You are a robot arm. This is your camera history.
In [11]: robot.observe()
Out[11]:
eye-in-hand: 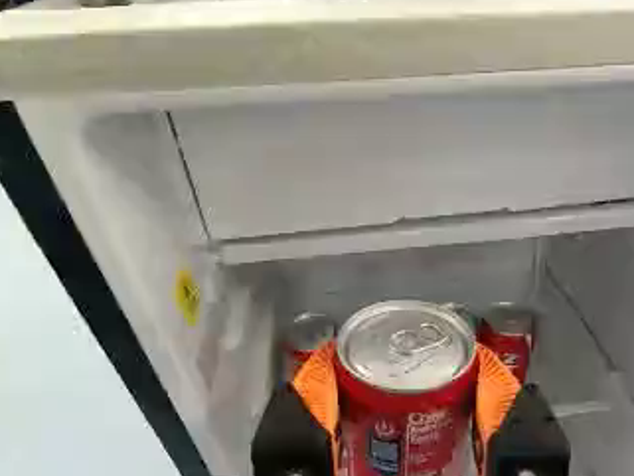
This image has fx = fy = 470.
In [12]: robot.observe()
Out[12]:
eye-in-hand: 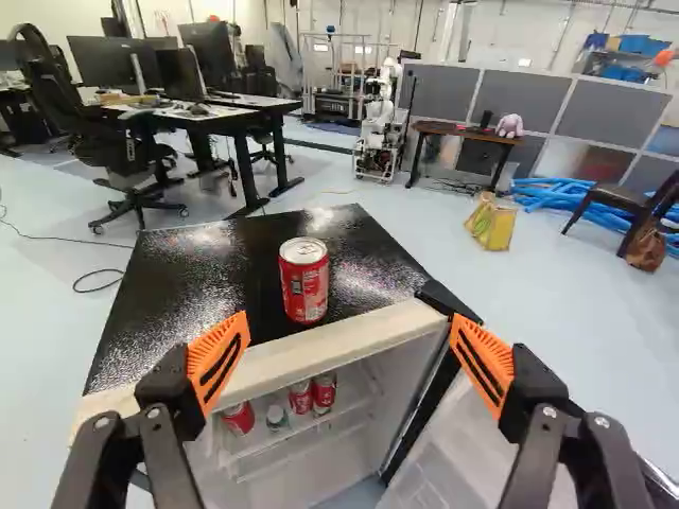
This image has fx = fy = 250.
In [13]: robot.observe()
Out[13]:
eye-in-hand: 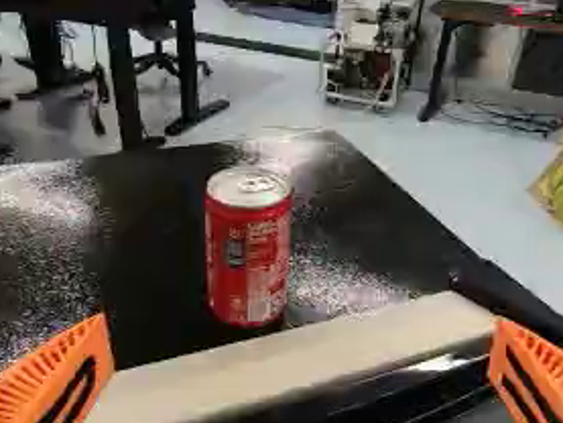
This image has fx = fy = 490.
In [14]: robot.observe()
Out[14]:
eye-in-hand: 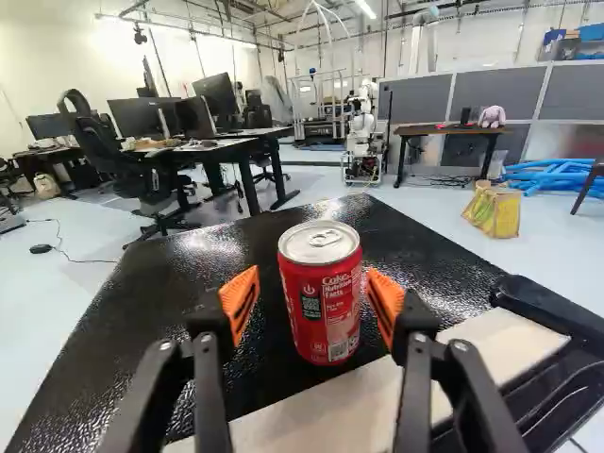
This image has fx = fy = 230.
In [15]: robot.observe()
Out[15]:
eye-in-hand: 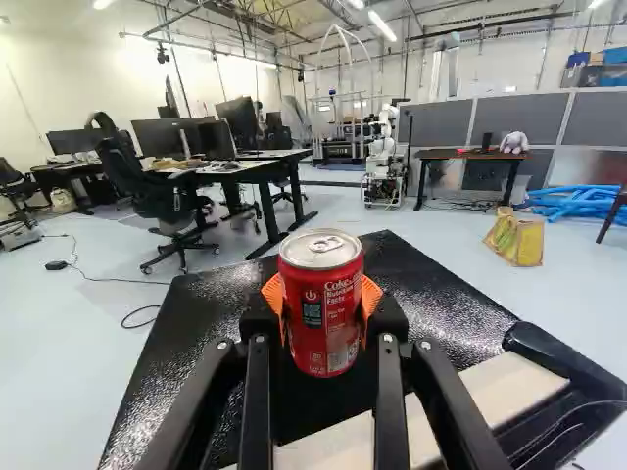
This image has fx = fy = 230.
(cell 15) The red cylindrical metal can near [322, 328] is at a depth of 16.0 cm.
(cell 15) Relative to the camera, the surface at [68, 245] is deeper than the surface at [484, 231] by 38.4 cm.
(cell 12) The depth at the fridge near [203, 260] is 43.5 cm.
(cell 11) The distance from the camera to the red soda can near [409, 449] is 16.7 cm.
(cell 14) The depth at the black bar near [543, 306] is 19.4 cm.
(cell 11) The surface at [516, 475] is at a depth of 11.4 cm.
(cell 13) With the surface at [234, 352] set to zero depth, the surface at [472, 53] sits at 290.5 cm.
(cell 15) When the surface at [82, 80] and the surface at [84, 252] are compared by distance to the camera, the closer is the surface at [84, 252].
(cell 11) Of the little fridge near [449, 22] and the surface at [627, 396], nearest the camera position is the little fridge near [449, 22].
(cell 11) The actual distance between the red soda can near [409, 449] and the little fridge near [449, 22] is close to 16.4 cm.
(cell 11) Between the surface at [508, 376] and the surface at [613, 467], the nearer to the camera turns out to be the surface at [508, 376].
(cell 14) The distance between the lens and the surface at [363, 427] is 14.4 cm.
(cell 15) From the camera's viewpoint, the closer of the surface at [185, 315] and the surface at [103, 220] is the surface at [185, 315].
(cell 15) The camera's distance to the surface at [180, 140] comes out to 241.5 cm.
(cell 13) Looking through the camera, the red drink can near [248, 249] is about 31.1 cm away.
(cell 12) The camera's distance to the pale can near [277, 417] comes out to 59.2 cm.
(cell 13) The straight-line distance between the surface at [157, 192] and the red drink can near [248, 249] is 24.0 cm.
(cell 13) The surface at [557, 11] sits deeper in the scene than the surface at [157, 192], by 239.1 cm.
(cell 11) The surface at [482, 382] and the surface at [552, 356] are 40.9 cm apart.
